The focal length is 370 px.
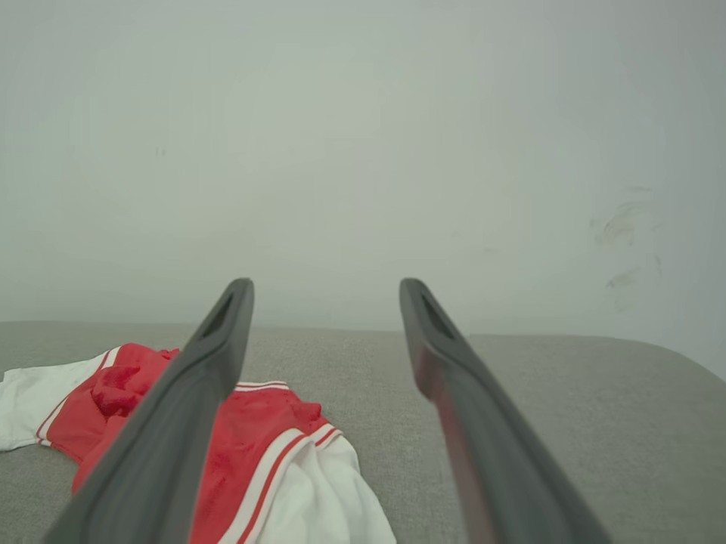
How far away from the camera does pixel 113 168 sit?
0.611 meters

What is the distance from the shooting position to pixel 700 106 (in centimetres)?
54.2

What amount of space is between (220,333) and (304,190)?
550 millimetres

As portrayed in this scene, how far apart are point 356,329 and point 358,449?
392 mm

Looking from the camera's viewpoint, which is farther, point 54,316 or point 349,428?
point 54,316

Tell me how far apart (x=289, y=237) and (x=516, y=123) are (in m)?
0.395

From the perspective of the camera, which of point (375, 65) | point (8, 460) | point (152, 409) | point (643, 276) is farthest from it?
point (643, 276)

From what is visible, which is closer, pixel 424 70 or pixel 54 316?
pixel 424 70

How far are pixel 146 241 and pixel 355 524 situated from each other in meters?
0.631

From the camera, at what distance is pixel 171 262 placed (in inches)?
26.18

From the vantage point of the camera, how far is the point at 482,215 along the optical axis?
608 mm

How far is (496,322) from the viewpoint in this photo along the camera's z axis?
0.668 meters

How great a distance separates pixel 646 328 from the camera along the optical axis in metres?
0.657

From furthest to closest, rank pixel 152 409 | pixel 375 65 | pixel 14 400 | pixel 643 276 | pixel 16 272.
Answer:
pixel 16 272
pixel 643 276
pixel 375 65
pixel 14 400
pixel 152 409

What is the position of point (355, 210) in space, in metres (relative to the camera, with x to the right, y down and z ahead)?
(-0.013, -0.103, 0.615)

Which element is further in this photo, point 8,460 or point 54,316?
point 54,316

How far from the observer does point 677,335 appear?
0.658 meters

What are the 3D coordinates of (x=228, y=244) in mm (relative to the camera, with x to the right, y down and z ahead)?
(-246, -51, 646)

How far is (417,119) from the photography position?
1.855 ft

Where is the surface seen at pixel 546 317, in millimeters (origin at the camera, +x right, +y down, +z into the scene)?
(310, 78, 660)

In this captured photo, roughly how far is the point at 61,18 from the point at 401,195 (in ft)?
2.084

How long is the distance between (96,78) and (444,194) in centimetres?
61.3

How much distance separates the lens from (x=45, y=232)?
660 millimetres
